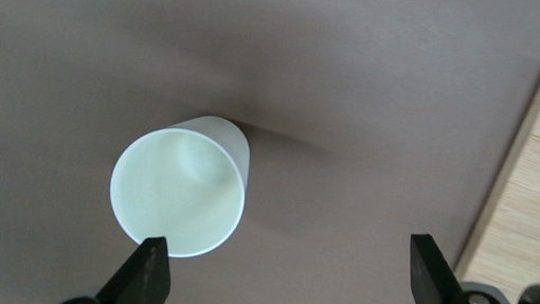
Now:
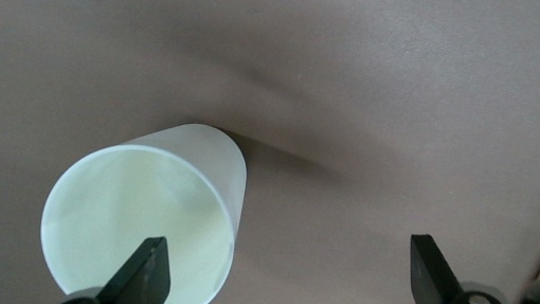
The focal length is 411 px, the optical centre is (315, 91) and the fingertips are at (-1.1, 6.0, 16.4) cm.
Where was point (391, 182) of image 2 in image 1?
[360, 151]
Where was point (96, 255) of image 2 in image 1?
[147, 215]
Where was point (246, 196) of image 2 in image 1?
[250, 170]
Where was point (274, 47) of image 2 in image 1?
[266, 52]
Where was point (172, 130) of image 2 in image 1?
[193, 121]
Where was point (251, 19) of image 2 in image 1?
[246, 32]
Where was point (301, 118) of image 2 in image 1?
[289, 106]
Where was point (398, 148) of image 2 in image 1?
[364, 125]
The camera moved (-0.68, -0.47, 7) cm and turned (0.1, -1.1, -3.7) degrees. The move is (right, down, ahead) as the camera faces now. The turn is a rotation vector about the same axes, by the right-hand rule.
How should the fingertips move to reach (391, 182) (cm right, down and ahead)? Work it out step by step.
Same point in image 1: (360, 151)
Lens distortion: small
Without the rotation = (360, 151) rotated by (-0.1, 1.1, 3.7) degrees = (364, 155)
Disparity in x = 364 − 391 = -27 px
Pixels from centre = 364 − 315 = 49 px
Depth = (focal length × move right − pixels from centre × move ahead) ÷ disparity = (411 × (-0.68) − 49 × 7) ÷ (-27) = (-279.48 − 343) ÷ (-27) = -622.48 ÷ (-27) = 23.1 cm
Right of the camera = (x − centre x) × depth ÷ focal length = (391 − 315) × 23.1 ÷ 411 = 4.3 cm
Down from the camera = (y − centre y) × depth ÷ focal length = (182 − 91) × 23.1 ÷ 411 = 5.1 cm
Offset = (right, down, depth) − fingertips = (4.3, 5.1, 23.1) − (-1.1, 6.0, 16.4) = (5.4, -0.9, 6.7) cm
Between the fingers? no
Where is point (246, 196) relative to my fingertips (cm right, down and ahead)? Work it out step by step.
Same point in image 1: (250, 170)
Lens distortion: small
Without the rotation = (250, 170) rotated by (-0.1, 1.1, 3.7) degrees = (253, 166)
Disparity in y = 166 − 196 = -30 px
Pixels from centre = 166 − 91 = 75 px
Depth = (focal length × move down − pixels from centre × move ahead) ÷ disparity = (411 × (-0.47) − 75 × 7) ÷ (-30) = (-193.17 − 525) ÷ (-30) = -718.17 ÷ (-30) = 23.9 cm
Right of the camera = (x − centre x) × depth ÷ focal length = (246 − 315) × 23.9 ÷ 411 = -4.0 cm
Down from the camera = (y − centre y) × depth ÷ focal length = (196 − 91) × 23.9 ÷ 411 = 6.1 cm
Offset = (right, down, depth) − fingertips = (-4.0, 6.1, 23.9) − (-1.1, 6.0, 16.4) = (-2.9, 0.1, 7.5) cm
Between the fingers? no
